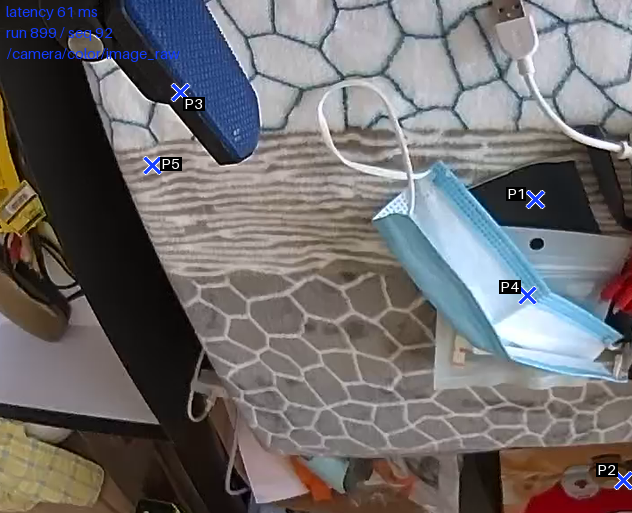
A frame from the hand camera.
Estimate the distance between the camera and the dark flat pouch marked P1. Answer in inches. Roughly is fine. It's 10 inches away.
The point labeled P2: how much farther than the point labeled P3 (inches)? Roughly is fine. Around 21 inches deeper.
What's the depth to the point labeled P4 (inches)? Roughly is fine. 10 inches.
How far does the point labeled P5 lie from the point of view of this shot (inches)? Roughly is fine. 11 inches, roughly.
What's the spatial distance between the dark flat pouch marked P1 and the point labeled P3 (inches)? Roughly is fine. About 8 inches, straight-line.
